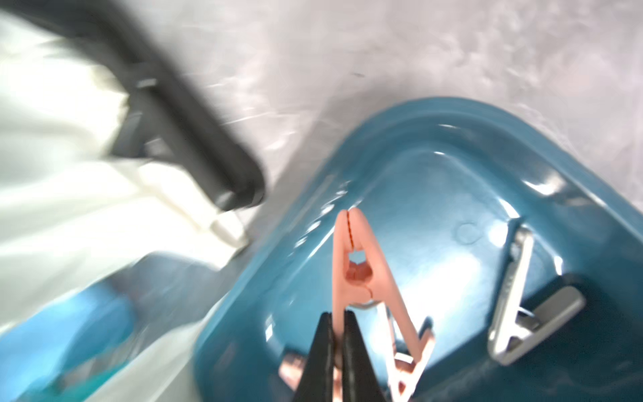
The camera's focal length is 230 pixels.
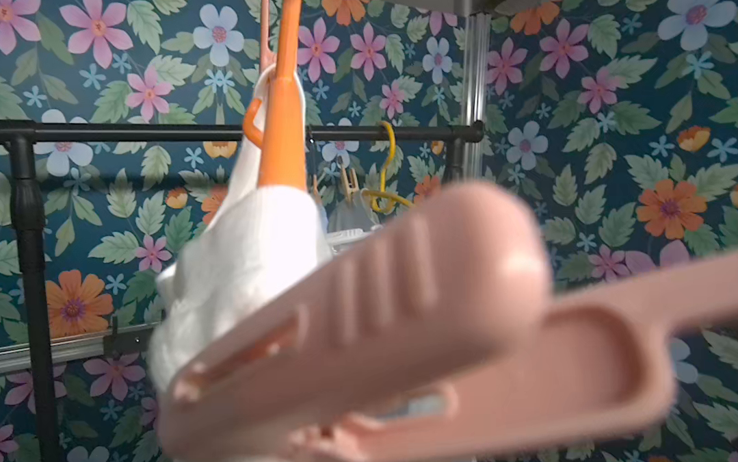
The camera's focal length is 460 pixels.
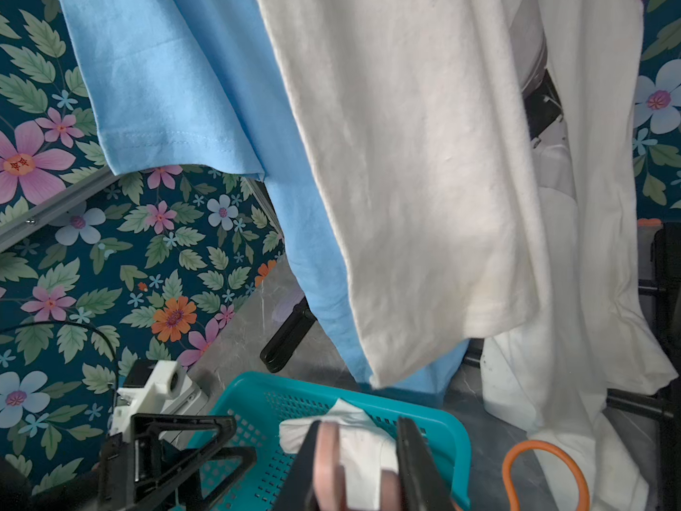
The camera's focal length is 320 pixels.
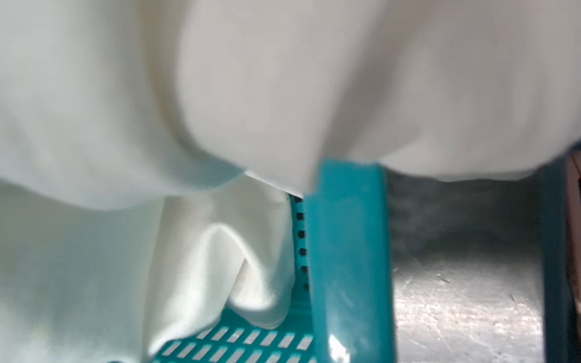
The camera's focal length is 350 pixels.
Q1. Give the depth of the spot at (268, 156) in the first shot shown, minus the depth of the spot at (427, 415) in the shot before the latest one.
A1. -13.6 centimeters.

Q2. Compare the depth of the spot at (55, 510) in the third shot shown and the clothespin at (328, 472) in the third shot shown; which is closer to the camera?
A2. The clothespin at (328, 472) in the third shot shown.

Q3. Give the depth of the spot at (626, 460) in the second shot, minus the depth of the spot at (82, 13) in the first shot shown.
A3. 75.6 centimeters.

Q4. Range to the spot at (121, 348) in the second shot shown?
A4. Approximately 65.3 centimeters.

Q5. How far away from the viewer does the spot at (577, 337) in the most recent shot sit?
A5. Approximately 12.7 centimeters.

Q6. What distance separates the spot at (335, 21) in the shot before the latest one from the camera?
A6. Approximately 9.9 centimeters.

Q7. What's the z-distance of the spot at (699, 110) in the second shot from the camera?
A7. Approximately 82.0 centimeters.

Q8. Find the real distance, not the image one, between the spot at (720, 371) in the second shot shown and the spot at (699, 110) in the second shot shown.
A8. Approximately 36.5 centimeters.

